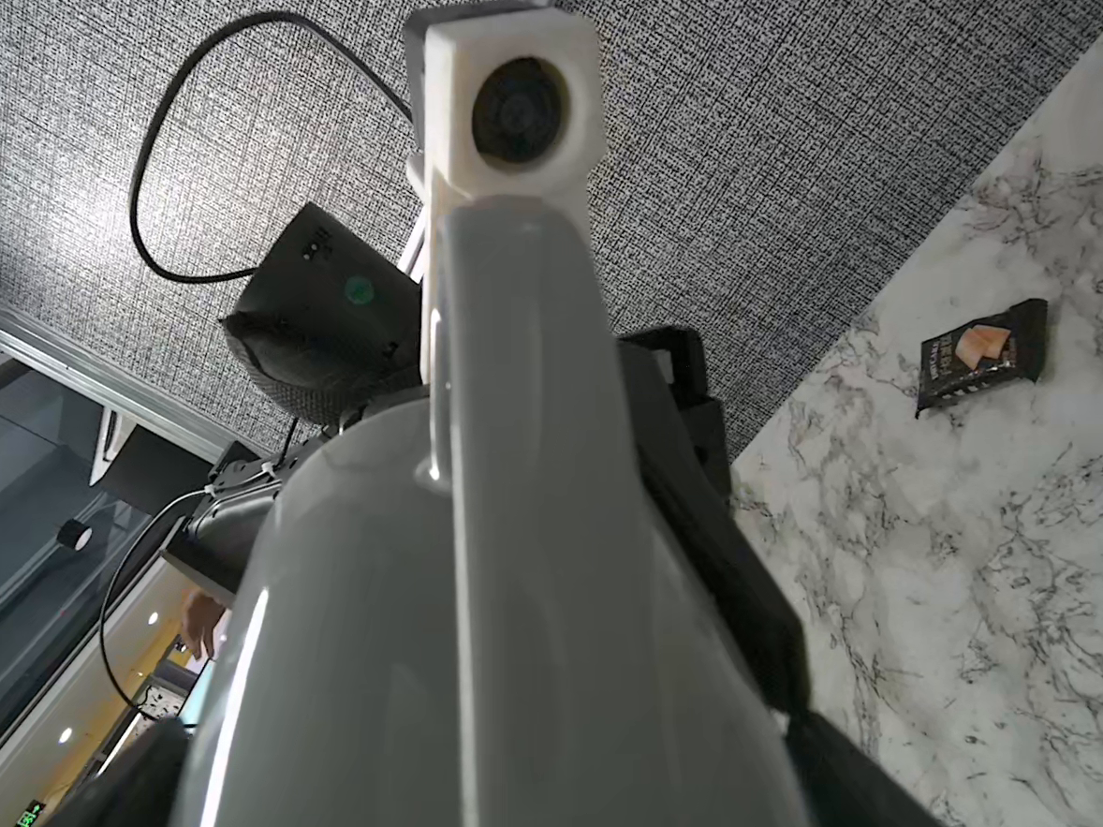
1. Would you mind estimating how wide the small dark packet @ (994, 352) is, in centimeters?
4.7cm
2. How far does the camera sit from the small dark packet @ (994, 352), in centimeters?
40.8cm
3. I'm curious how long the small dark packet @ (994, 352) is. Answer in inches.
3.4in
